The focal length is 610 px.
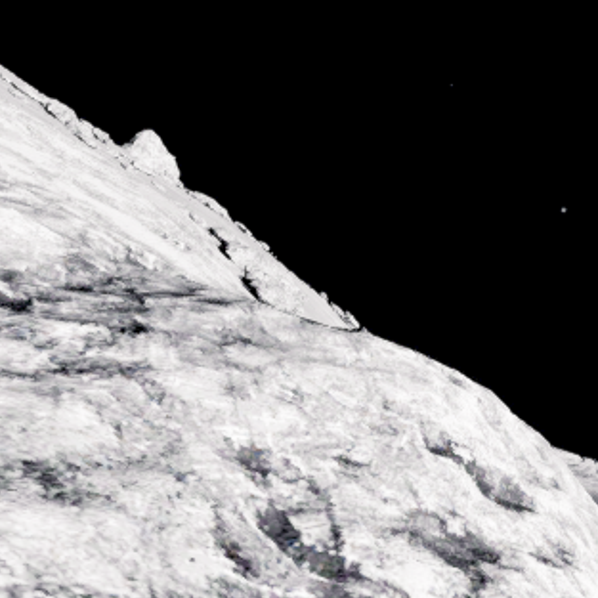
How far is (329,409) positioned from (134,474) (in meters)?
2.04

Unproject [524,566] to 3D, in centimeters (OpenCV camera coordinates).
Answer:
(187, 222, 468)

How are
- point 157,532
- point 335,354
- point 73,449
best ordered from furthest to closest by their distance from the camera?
point 335,354 → point 73,449 → point 157,532

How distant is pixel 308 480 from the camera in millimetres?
4590

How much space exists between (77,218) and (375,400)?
6010mm

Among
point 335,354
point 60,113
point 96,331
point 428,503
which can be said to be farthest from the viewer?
point 60,113

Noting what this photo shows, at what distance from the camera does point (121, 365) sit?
4821mm

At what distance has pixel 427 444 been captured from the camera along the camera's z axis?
18.0 ft

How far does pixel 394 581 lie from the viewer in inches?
153

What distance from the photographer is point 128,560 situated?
3091 millimetres

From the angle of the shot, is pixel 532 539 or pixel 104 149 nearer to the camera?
pixel 532 539

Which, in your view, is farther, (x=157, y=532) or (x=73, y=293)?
(x=73, y=293)

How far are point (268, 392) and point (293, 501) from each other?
3.71 ft

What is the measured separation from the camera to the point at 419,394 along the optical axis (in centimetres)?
609

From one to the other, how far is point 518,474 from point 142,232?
843cm

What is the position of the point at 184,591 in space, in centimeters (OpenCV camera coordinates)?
(-59, 155, 314)

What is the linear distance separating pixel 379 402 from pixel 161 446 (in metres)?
2.32

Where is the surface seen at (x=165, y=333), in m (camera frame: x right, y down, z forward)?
(-1.17, 0.35, 5.63)

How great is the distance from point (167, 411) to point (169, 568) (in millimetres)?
1475

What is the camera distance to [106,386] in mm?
4494

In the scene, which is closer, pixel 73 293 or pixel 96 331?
pixel 96 331

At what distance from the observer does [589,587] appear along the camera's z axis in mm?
4969

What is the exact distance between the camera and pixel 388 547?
4154 millimetres
